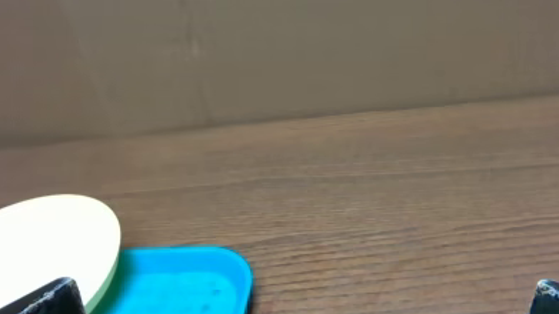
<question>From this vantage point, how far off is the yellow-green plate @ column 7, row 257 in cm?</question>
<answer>42.7 centimetres.</answer>
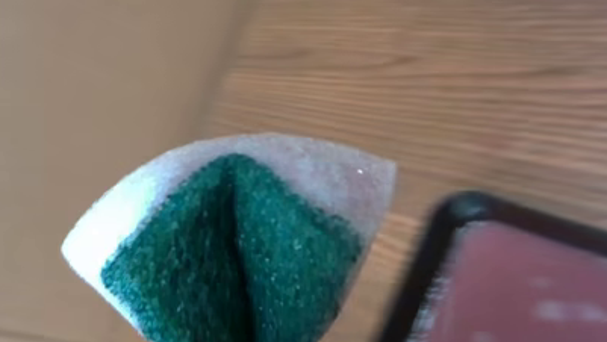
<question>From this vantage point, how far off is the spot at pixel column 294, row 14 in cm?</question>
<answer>50.0 centimetres.</answer>
